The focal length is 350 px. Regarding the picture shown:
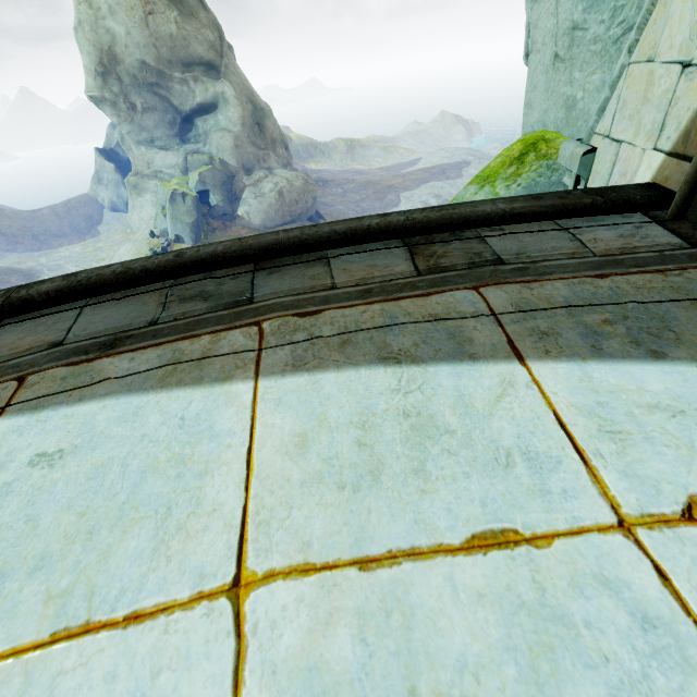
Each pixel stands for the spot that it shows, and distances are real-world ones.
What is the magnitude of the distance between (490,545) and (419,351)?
675 mm

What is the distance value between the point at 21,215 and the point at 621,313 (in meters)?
69.1

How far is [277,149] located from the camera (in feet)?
120

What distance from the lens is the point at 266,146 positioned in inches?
1396

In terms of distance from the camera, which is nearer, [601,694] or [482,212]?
[601,694]

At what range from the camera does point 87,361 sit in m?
1.51

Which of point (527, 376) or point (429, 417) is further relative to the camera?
point (527, 376)

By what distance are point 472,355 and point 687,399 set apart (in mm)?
583

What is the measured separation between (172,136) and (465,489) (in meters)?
42.6

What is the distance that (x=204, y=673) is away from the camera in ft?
2.10

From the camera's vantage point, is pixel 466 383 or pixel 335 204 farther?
pixel 335 204

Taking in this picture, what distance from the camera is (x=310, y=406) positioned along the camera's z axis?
1131 mm

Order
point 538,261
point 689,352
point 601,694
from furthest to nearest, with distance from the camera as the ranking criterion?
point 538,261 → point 689,352 → point 601,694

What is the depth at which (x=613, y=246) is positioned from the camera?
5.64 ft

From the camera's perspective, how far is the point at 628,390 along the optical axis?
1.02 m

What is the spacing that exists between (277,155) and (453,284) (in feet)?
134

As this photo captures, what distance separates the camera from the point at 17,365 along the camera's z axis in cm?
155

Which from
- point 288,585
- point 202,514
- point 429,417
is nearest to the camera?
point 288,585

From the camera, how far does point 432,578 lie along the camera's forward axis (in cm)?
71

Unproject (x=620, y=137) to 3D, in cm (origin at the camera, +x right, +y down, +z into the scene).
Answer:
(190, -147, 244)

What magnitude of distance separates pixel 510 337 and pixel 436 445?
22.4 inches

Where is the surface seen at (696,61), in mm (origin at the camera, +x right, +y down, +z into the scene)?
(1792, -1478, 1795)

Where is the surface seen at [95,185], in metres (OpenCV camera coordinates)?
(-35.15, -22.60, 48.38)
